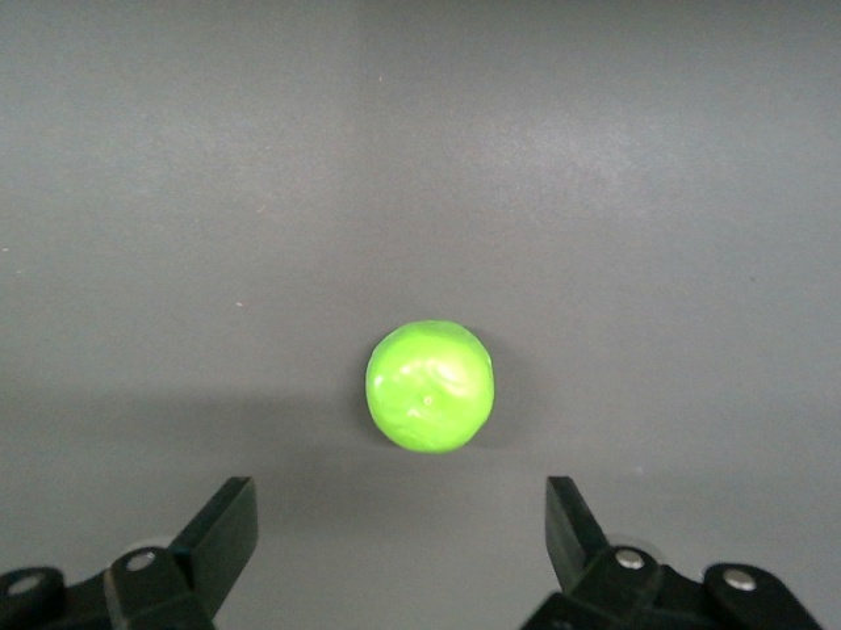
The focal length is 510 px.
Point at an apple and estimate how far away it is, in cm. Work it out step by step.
Pixel: (431, 387)
Endpoints: (364, 387), (494, 387)
Size in pixels = 494 - 364 = 130 px
Physical size ≈ 7.4 cm
Depth = focal length * physical size / size in pixels = 510 * 7.4 / 130 = 29.0 cm
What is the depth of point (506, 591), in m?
0.353
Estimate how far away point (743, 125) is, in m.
0.323
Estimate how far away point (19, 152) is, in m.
0.336
